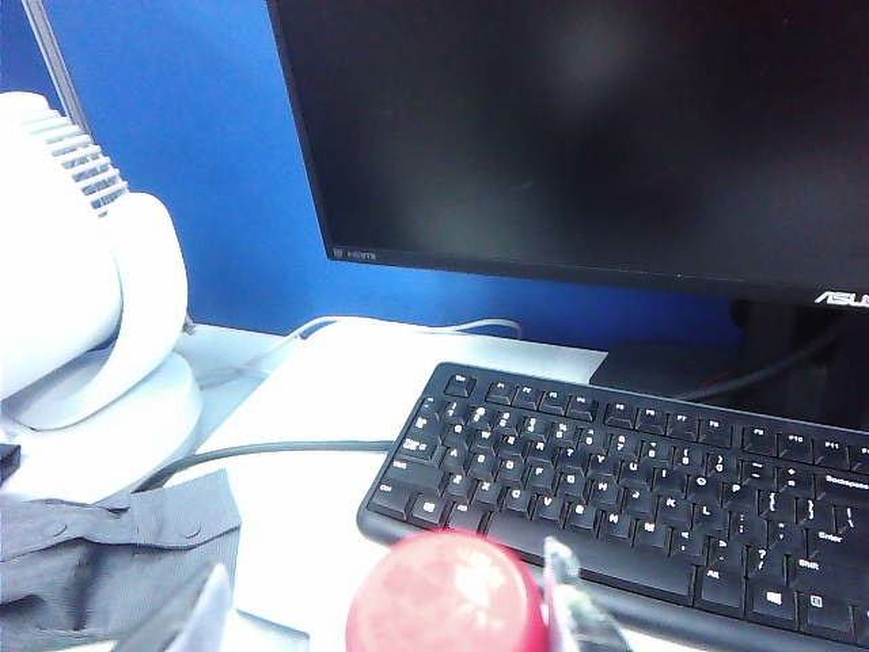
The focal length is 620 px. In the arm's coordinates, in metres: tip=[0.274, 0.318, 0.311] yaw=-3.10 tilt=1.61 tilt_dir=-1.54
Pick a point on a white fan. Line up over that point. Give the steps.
White fan: pixel (83, 299)
Where the gripper would land: (384, 564)
Gap right in the image ~ -0.260 m
Gap up in the image ~ 0.318 m
Image right, in the arm's axes = (cos(yaw), sin(yaw)) = (cos(-3.10), sin(-3.10)) = (-0.999, -0.042)
Image up, in the arm's axes = (-sin(yaw), cos(yaw)) = (0.042, -0.999)
Move = gap right * image right + gap up * image up = -0.260 * (-0.999, -0.042) + 0.318 * (0.042, -0.999) = (0.273, -0.307) m
Goal = tip + move = (0.274, 0.318) + (0.273, -0.307) = (0.547, 0.011) m
Length of the move = sqrt(0.273**2 + (-0.307)**2) = 0.411 m
Already lined up (within 0.02 m)? 0.411 >= 0.02, so no
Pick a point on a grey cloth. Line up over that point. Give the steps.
Grey cloth: pixel (107, 544)
Where the gripper would land: (384, 564)
Gap right in the image ~ -0.217 m
Gap up in the image ~ 0.188 m
Image right, in the arm's axes = (cos(yaw), sin(yaw)) = (cos(-3.10), sin(-3.10)) = (-0.999, -0.042)
Image up, in the arm's axes = (-sin(yaw), cos(yaw)) = (0.042, -0.999)
Move = gap right * image right + gap up * image up = -0.217 * (-0.999, -0.042) + 0.188 * (0.042, -0.999) = (0.225, -0.179) m
Goal = tip + move = (0.274, 0.318) + (0.225, -0.179) = (0.499, 0.139) m
Length of the move = sqrt(0.225**2 + (-0.179)**2) = 0.288 m
Already lined up (within 0.02 m)? 0.288 >= 0.02, so no
